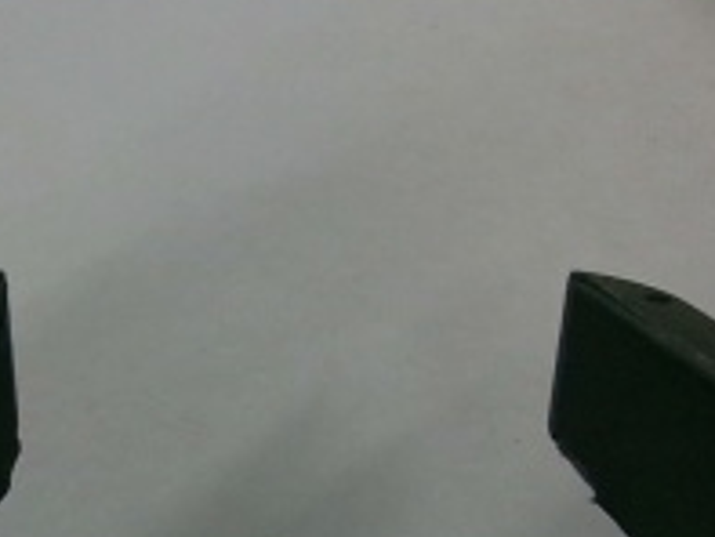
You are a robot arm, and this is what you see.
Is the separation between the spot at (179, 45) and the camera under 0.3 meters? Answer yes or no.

Yes

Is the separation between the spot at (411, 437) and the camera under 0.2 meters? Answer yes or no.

Yes

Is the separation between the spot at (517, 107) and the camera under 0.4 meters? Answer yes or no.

Yes

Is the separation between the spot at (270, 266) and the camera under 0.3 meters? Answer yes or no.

Yes

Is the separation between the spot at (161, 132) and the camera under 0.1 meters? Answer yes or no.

No

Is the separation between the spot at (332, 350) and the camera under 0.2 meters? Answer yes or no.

Yes

